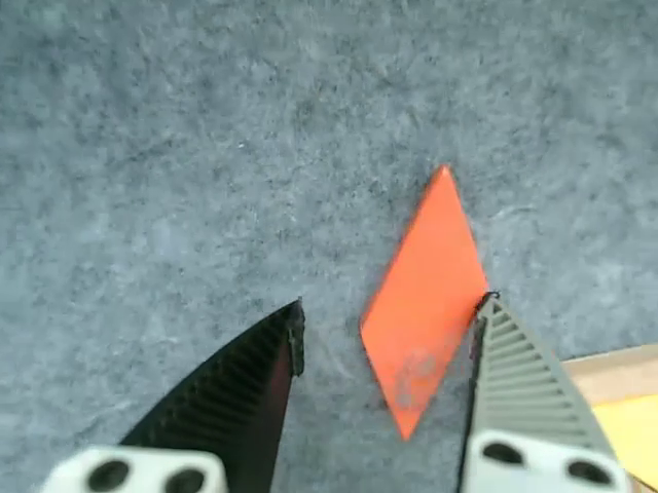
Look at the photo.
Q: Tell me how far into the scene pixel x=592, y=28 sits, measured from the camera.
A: About 11.6 cm.
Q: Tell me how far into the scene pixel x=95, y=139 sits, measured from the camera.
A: About 12.3 cm.
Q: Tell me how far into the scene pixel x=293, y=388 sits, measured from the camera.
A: About 13.7 cm.
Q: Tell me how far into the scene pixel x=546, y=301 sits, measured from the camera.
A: About 13.0 cm.
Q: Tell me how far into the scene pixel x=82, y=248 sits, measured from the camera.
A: About 12.9 cm.
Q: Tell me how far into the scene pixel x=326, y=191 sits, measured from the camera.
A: About 12.5 cm.
